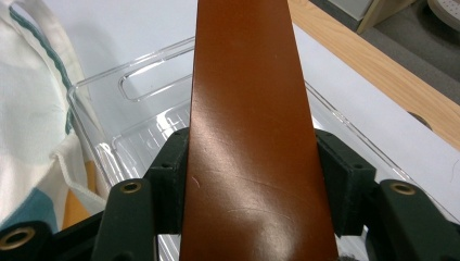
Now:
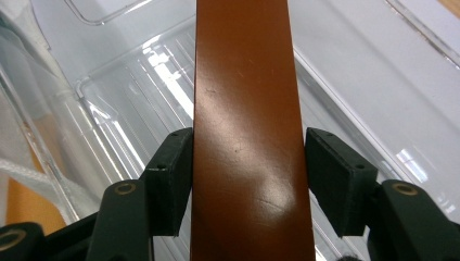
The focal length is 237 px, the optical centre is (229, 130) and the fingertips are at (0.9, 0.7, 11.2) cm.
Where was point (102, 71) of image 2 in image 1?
[130, 131]
